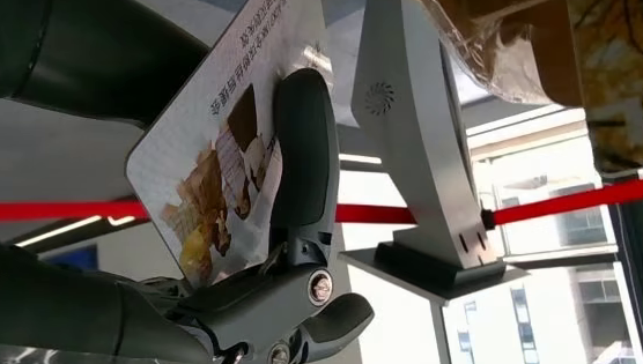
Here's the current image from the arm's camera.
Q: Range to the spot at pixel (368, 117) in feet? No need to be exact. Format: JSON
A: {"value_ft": 5}
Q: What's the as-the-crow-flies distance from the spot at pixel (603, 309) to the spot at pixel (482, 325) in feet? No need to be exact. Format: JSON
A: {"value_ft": 3}
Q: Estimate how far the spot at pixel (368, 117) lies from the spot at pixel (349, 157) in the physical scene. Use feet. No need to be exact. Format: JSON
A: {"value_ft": 8}
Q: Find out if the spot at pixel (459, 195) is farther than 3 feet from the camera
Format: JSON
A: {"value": true}
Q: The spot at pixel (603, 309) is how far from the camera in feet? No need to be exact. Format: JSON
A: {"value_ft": 12}
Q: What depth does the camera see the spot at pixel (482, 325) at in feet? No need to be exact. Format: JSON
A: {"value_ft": 14}
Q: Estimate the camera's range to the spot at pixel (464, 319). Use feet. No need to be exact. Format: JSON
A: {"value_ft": 14}
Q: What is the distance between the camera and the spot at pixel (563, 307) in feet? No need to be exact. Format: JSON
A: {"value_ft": 13}
